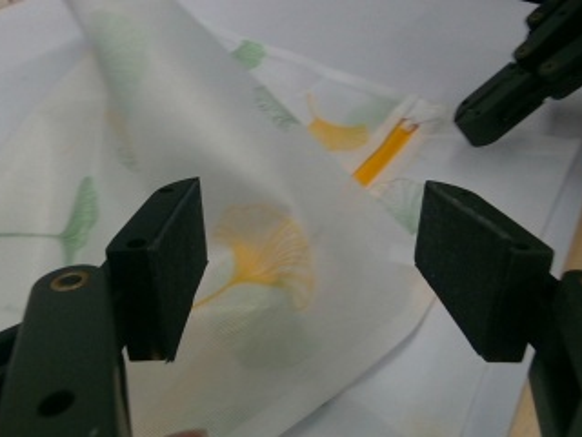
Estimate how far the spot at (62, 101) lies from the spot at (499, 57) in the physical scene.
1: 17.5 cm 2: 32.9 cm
2
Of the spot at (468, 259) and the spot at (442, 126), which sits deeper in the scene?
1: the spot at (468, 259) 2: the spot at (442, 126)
2
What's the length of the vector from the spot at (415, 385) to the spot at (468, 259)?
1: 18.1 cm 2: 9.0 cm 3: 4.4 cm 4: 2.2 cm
2
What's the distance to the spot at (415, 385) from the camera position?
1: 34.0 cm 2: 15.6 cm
2
